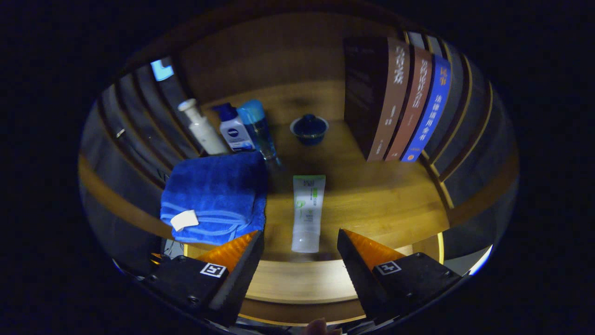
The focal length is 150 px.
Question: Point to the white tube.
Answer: column 307, row 212

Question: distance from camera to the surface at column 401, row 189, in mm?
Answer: around 228mm

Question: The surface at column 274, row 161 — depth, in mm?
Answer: around 301mm

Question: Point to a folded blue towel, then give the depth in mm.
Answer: column 213, row 197, 188mm

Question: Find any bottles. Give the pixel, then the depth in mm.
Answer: column 232, row 130, 262mm

